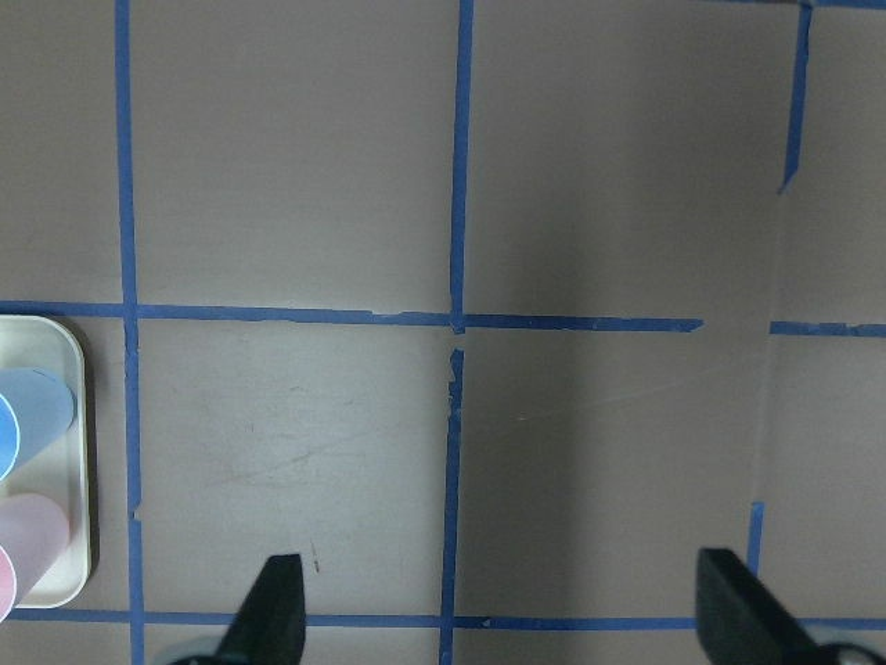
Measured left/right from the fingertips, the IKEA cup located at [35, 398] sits 28.1 cm to the left.
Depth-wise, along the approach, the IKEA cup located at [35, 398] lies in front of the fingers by 25.7 cm.
